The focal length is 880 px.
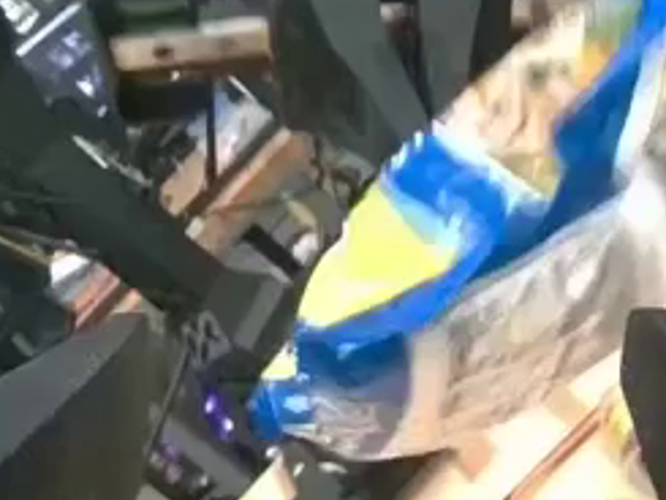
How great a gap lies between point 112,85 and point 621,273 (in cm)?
17.6

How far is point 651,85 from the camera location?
0.160 meters

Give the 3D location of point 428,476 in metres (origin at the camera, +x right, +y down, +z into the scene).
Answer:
(0.064, 0.154, 0.610)

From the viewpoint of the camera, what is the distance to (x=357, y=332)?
151 millimetres

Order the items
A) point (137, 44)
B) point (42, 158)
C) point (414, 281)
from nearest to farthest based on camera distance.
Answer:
point (414, 281) < point (137, 44) < point (42, 158)

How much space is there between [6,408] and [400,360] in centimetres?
8.3

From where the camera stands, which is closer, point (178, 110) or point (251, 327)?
point (178, 110)

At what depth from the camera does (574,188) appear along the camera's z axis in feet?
0.506

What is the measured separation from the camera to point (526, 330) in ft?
0.507

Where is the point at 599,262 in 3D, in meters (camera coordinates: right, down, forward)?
(0.047, 0.002, 0.156)

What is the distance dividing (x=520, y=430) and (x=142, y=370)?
49.8 cm

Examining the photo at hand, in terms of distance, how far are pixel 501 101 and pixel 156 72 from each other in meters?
0.140

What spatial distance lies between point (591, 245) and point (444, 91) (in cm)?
9.8

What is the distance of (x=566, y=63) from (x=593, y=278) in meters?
0.046

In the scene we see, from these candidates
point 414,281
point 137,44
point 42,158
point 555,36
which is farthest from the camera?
point 42,158

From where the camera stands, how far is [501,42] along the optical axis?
0.881ft

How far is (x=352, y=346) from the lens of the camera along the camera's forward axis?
0.150 metres

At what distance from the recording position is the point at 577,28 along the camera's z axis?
0.180m

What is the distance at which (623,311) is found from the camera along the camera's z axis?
0.162 meters

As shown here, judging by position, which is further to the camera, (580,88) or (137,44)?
(137,44)

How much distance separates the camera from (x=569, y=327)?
15.8cm

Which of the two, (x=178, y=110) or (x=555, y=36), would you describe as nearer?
(x=555, y=36)

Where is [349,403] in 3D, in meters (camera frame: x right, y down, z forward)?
(0.003, 0.027, 0.155)
